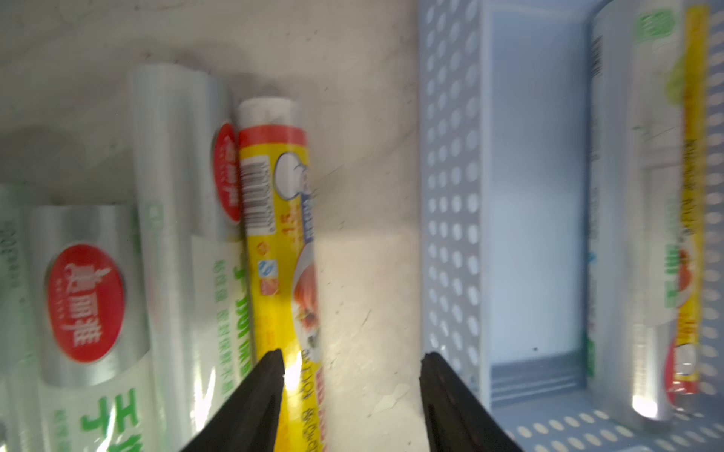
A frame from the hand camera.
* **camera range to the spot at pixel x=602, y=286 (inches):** 8
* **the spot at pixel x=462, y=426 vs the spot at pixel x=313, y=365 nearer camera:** spot at pixel x=462, y=426
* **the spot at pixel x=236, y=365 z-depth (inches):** 6
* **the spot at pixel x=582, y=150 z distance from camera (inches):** 8
